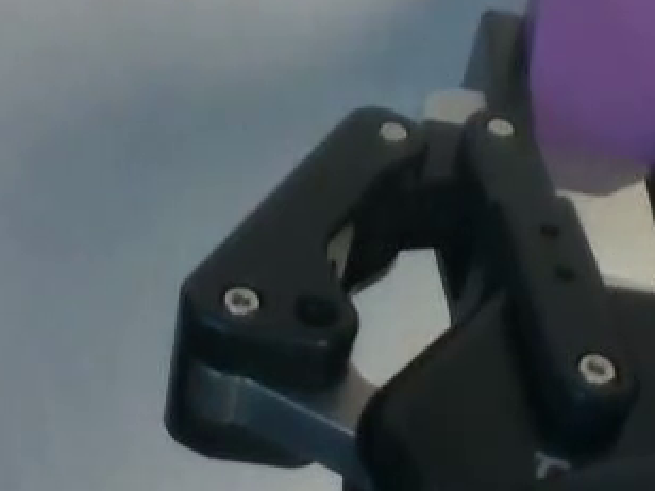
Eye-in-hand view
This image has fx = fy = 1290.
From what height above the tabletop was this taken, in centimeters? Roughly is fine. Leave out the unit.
26
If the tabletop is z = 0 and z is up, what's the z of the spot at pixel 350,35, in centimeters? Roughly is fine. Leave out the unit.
0
